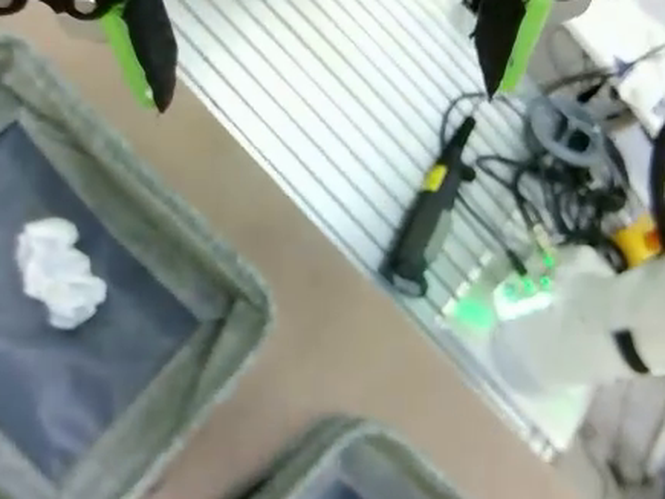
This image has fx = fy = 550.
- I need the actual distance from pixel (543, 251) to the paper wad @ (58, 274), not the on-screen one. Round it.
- 0.54 m
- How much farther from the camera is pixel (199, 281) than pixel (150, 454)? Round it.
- 0.05 m
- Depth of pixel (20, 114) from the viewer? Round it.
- 0.37 m
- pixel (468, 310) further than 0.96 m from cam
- No
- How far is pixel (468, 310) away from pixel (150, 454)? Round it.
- 0.42 m
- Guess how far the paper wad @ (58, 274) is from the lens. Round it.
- 0.34 m
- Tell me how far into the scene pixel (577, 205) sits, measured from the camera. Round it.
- 0.76 m
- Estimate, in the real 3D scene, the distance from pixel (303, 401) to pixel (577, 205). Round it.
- 0.55 m
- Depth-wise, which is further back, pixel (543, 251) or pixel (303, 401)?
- Pixel (543, 251)
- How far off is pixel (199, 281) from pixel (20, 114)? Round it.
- 0.19 m
